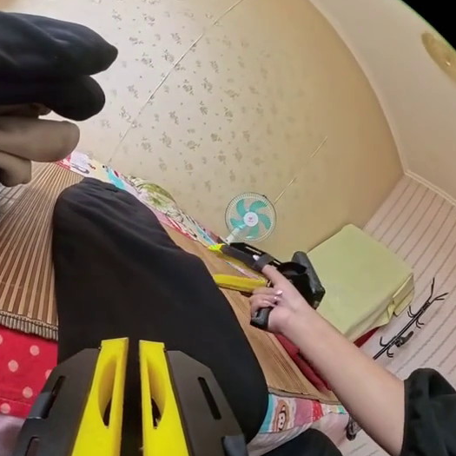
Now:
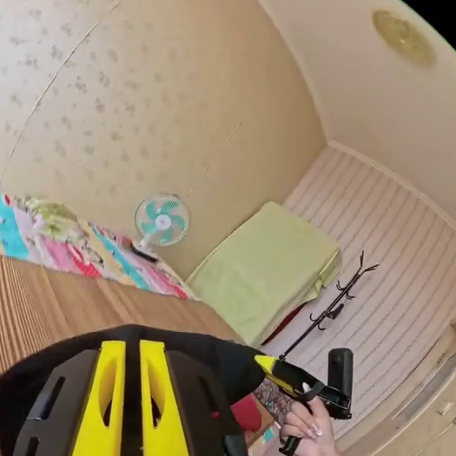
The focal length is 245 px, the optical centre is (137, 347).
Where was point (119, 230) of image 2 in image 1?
[209, 225]
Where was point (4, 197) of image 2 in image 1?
[113, 171]
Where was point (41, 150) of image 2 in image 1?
[149, 138]
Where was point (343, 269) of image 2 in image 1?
[415, 298]
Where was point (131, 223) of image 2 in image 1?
[221, 218]
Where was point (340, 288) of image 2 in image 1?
[411, 315]
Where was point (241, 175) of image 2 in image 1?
[324, 192]
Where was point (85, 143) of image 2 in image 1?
[188, 139]
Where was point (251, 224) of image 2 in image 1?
[331, 242]
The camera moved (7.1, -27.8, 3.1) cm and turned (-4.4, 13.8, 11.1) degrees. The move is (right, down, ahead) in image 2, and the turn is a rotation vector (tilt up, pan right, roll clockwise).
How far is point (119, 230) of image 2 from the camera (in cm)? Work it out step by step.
Match in image 1: (209, 225)
Lens distortion: too large to triangulate
Estimated depth ~ 165.8 cm
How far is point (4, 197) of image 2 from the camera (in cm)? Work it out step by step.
Match in image 1: (113, 171)
Lens distortion: too large to triangulate
Estimated depth ~ 107.0 cm
